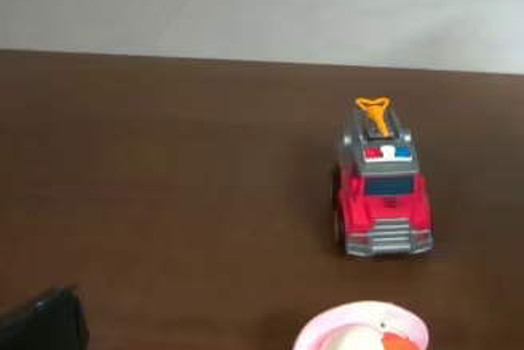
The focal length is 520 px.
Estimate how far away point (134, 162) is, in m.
0.441
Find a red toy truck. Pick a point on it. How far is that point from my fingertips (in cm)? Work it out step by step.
Where the fingertips would meet: at (328, 312), depth ≈ 9.5 cm
Red toy truck: at (381, 197), depth ≈ 33.5 cm
Ahead = object depth - fingertip depth = 33.5 - 9.5 = 24.0 cm
Right of the fingertips ≈ 3.1 cm
Down from the fingertips ≈ 1.0 cm
Straight-line distance = √(ahead² + right² + down²) = √(24.0² + 3.1² + 1.0²) = 24.2 cm
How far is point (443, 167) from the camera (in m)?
0.442
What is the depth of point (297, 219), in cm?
38.0
